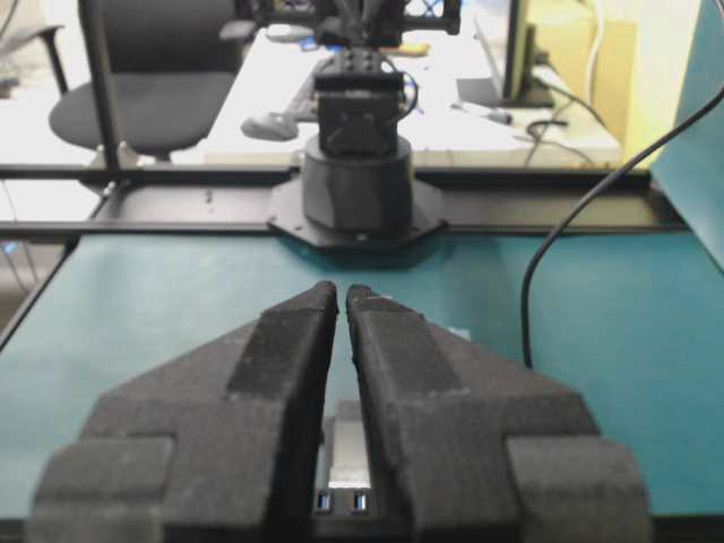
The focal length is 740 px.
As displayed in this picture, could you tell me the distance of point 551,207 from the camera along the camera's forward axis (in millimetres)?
891

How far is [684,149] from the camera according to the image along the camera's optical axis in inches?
31.99

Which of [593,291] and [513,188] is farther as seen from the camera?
[513,188]

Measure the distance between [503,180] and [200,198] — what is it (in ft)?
1.250

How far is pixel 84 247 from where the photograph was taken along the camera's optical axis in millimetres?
795

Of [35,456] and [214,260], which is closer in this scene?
[35,456]

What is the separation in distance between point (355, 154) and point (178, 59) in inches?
61.04

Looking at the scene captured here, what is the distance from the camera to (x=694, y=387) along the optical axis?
0.616 metres

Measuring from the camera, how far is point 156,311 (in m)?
0.692

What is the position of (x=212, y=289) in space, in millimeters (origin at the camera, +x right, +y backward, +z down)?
(-160, -728, -1)

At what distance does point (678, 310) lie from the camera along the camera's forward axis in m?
0.717

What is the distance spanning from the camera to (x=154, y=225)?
2.720ft

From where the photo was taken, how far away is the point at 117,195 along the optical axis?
0.915 metres

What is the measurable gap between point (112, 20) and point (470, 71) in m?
1.072

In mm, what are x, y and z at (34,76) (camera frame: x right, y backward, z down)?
(-1589, -3420, -1000)

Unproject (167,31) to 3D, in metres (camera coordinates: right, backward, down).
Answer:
(-0.574, -2.042, -0.720)

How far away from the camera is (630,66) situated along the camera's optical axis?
1.629 m

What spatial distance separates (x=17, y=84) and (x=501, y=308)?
3200 millimetres

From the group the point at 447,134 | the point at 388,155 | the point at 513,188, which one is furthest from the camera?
the point at 447,134

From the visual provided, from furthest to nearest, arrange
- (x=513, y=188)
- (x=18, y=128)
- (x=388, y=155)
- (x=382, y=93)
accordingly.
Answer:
1. (x=18, y=128)
2. (x=513, y=188)
3. (x=388, y=155)
4. (x=382, y=93)

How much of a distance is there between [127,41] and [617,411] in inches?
74.16

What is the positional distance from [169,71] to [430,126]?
115.1 cm

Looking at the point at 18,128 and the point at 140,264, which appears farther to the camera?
the point at 18,128
